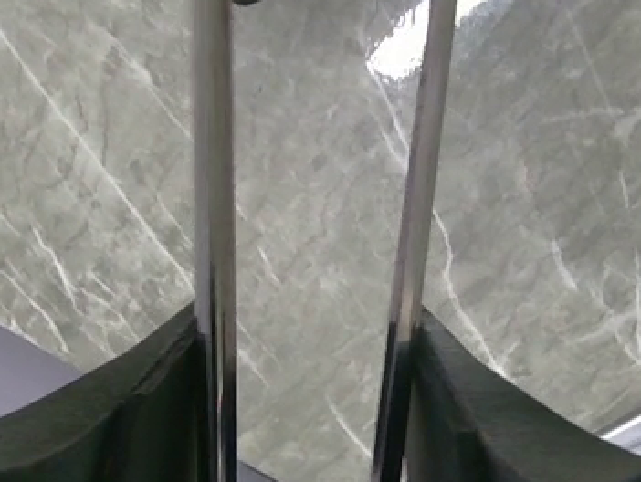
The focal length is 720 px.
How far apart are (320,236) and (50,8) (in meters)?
0.123

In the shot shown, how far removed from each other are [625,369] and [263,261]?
0.538ft

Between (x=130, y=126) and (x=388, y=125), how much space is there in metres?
0.091

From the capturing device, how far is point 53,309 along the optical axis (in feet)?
1.026

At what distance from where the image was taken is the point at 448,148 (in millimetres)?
250

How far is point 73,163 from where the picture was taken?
0.266 m

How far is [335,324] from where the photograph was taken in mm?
304

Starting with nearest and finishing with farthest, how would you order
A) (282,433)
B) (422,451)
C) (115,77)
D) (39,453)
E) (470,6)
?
(39,453), (422,451), (470,6), (115,77), (282,433)

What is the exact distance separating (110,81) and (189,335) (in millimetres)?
152

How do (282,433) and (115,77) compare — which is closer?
(115,77)

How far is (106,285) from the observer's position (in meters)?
0.301

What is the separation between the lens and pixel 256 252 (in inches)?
11.22

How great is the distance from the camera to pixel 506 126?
24.3cm

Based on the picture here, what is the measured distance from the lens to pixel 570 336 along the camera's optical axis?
0.298 m

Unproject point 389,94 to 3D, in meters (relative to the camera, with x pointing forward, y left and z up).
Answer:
(0.239, -0.023, 0.049)

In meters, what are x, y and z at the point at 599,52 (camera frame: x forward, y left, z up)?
(0.225, -0.089, 0.061)

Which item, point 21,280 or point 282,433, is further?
point 282,433

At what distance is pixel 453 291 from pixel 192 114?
125 millimetres

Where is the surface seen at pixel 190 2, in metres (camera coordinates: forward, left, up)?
(0.216, 0.039, 0.072)

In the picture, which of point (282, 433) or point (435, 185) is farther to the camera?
point (282, 433)

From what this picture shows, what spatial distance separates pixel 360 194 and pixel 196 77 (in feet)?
0.238

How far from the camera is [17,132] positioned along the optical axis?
0.260 metres

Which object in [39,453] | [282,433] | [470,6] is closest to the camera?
[39,453]
